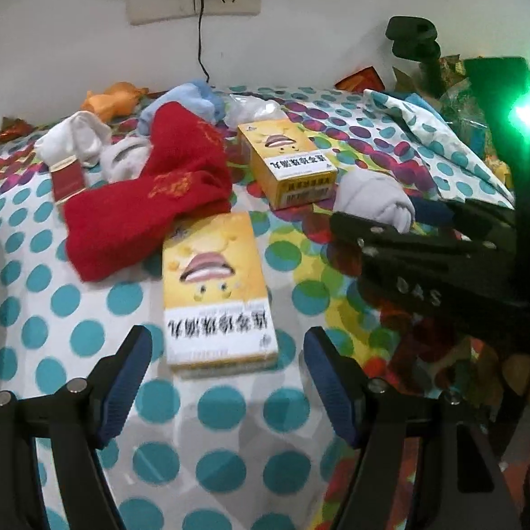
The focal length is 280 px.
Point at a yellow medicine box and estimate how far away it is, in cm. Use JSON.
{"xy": [218, 286], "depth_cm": 13.4}
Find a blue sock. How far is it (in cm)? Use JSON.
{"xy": [196, 101], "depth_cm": 23.9}
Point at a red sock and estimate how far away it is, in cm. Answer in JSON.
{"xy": [159, 200], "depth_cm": 14.2}
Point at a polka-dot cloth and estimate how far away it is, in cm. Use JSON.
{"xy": [60, 304], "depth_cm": 16.1}
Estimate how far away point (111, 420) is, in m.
0.067
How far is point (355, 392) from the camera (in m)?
0.069
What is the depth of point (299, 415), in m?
0.122
